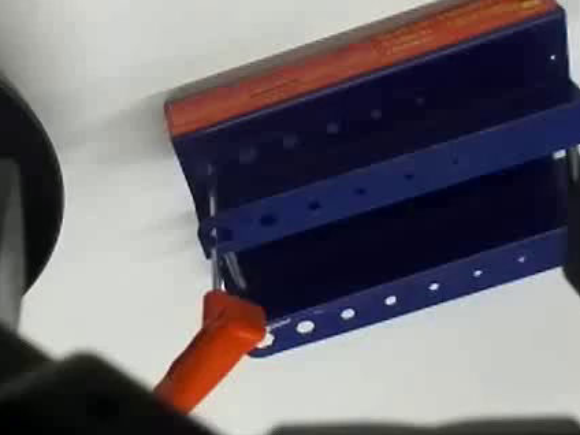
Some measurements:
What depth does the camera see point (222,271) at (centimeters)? around 53.7 centimeters
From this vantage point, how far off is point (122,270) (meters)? around 0.554 meters
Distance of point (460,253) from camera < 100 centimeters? yes
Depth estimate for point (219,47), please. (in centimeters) around 49.0 centimeters
